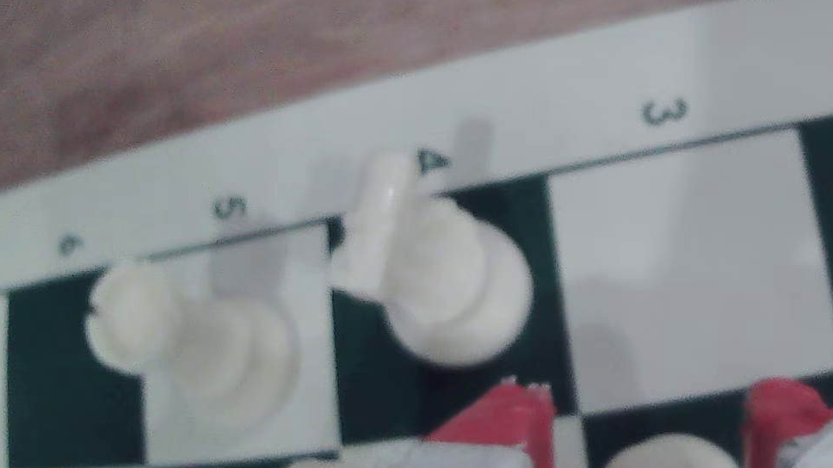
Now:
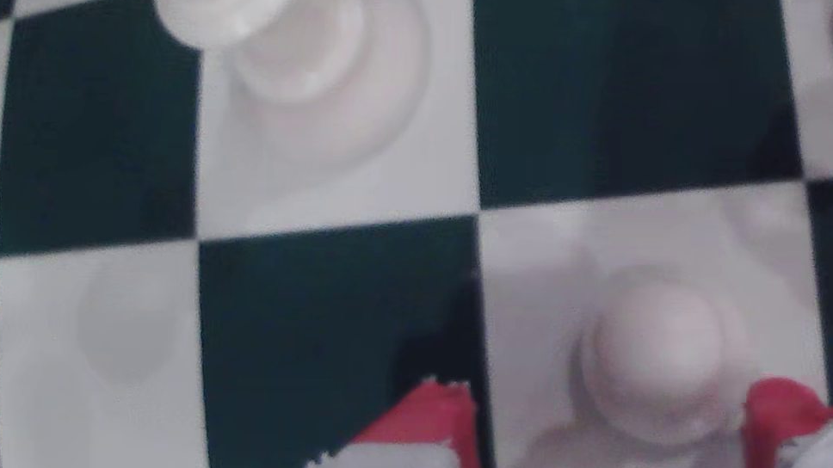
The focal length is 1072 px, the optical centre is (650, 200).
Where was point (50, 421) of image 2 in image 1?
out of view
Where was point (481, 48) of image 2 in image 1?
out of view
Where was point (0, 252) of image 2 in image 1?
out of view
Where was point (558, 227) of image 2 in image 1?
out of view
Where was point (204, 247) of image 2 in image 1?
out of view
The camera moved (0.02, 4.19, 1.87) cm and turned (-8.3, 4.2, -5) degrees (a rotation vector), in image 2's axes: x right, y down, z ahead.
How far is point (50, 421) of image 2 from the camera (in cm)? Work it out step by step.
Match in image 1: out of view, so can't triangulate
Depth by eye ≈ 11.7 cm
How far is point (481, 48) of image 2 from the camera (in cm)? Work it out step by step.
Match in image 1: out of view, so can't triangulate
Depth by eye ≈ 12.4 cm
